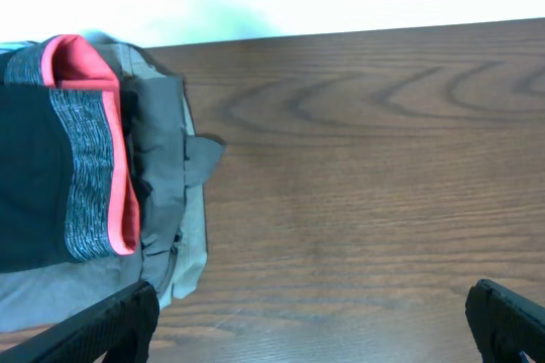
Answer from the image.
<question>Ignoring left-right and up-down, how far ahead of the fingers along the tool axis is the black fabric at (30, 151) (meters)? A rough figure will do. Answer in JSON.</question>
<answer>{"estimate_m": 0.18}</answer>
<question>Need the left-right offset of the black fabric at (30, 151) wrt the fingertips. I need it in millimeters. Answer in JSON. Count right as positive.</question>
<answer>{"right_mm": -238}</answer>
